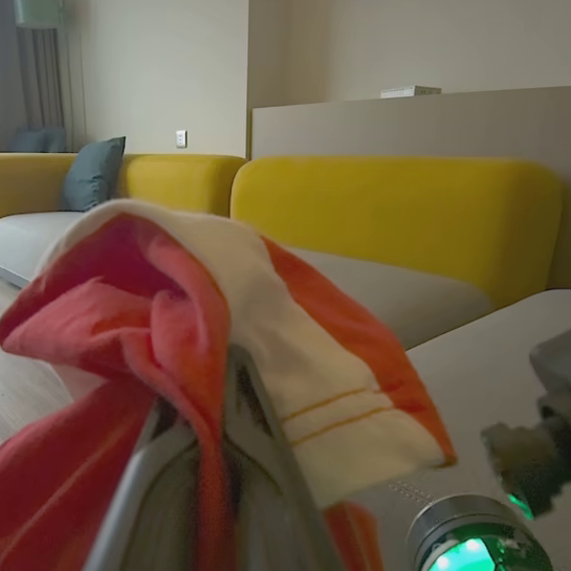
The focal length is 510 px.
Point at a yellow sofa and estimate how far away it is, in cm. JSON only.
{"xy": [400, 206], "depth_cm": 148.6}
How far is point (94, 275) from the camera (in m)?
0.13
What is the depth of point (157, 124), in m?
2.75
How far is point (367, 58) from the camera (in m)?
2.04
